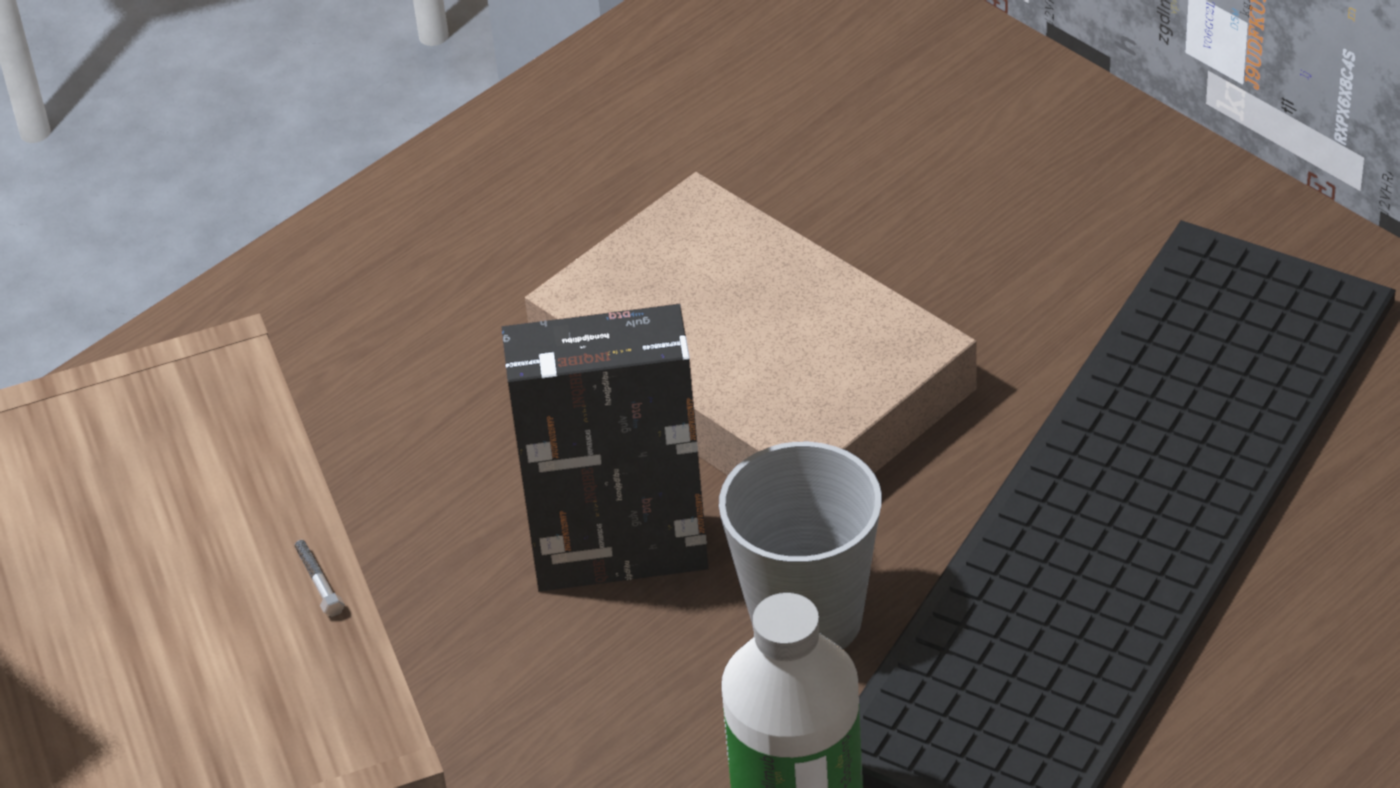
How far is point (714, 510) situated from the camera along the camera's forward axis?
1774 millimetres

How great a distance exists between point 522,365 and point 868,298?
0.265 m

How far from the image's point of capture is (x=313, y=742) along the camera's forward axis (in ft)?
4.145

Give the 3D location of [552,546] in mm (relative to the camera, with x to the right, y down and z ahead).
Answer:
(-76, 79, 1716)

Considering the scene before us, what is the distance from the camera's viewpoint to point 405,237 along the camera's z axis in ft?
6.365

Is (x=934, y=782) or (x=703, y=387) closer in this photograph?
(x=934, y=782)

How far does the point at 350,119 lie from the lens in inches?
119.67

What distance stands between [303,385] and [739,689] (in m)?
0.428

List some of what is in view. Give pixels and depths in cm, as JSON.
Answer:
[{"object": "keyboard", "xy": [1118, 522], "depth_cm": 172.7}, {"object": "cup", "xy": [804, 521], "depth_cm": 170.8}]

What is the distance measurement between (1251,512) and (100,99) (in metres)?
1.629

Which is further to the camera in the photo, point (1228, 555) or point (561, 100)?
point (561, 100)

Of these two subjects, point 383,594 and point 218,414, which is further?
point 383,594

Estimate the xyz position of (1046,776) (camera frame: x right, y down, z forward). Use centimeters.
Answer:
(16.9, 18.6, 161.4)

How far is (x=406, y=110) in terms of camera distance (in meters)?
3.044

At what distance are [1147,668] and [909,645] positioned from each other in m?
0.120

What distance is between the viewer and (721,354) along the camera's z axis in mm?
1801

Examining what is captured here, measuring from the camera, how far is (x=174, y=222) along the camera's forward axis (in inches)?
116.36

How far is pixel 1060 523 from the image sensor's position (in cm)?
172.9
